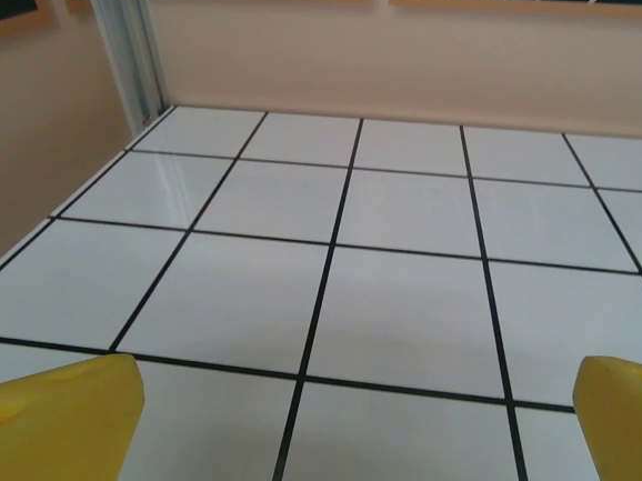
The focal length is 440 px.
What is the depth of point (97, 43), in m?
0.428
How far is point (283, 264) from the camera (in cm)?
27.6
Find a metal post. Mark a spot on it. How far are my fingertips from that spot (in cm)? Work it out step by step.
Where the fingertips would meet: at (358, 376), depth ≈ 9.4 cm
Metal post: at (127, 37), depth ≈ 44.7 cm
Forward = object depth - fingertip depth = 44.7 - 9.4 = 35.3 cm
Right of the fingertips ≈ -23.3 cm
Down from the fingertips ≈ -21.9 cm
Total distance = √(forward² + right² + down²) = √(35.3² + (-23.3)² + (-21.9)²) = 47.6 cm
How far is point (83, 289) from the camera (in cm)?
25.6
